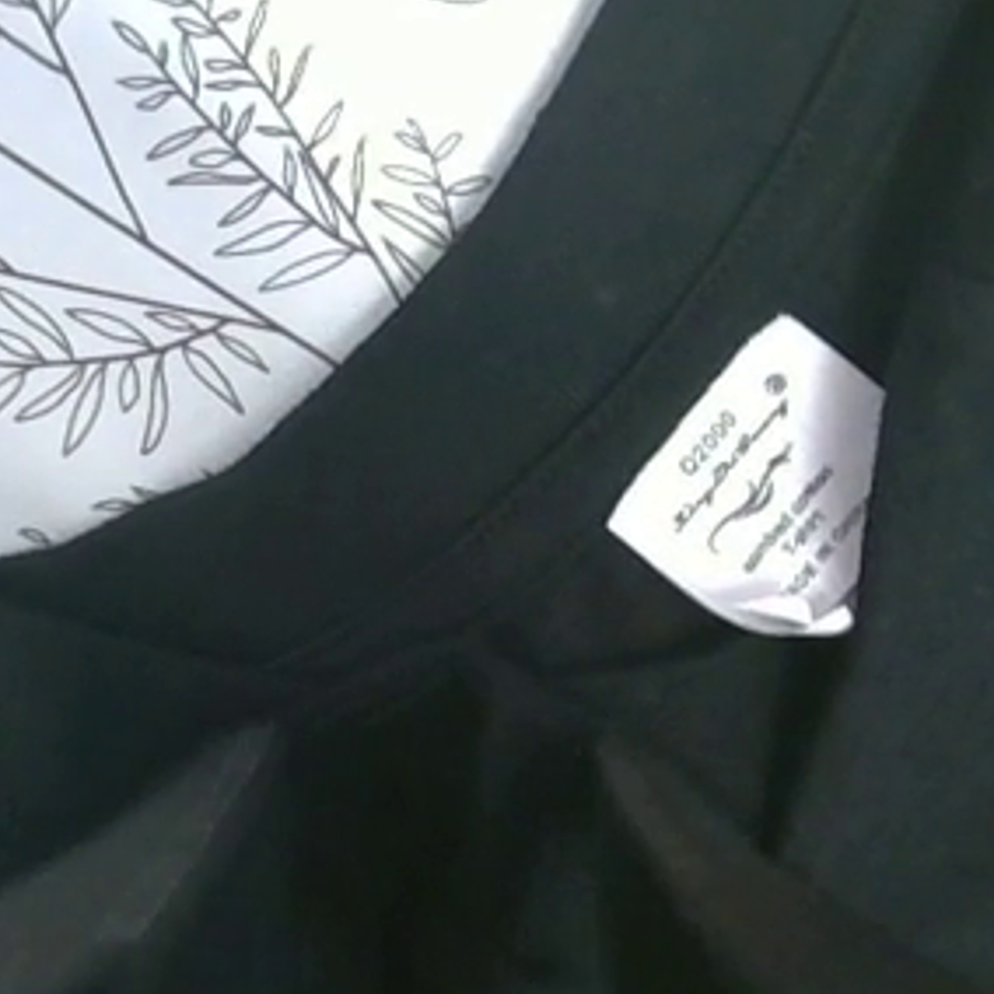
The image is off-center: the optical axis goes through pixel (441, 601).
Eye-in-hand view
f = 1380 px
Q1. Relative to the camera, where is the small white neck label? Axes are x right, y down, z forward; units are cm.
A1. (3.2, -1.0, 14.8)

